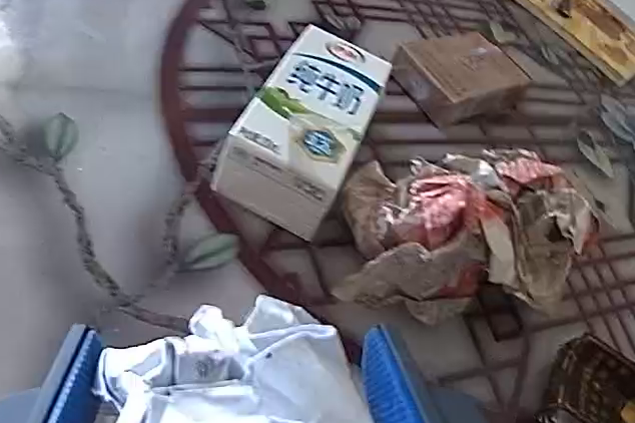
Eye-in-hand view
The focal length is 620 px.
Question: If you stood beside the camera facing the same way as the lens, which side is the small brown box near [461, 73] on, left or right?
Answer: right

Question: In a horizontally flipped print of this photo, which half, right or left, should you tell a friend to check for the small brown box near [461, 73]?
Answer: left

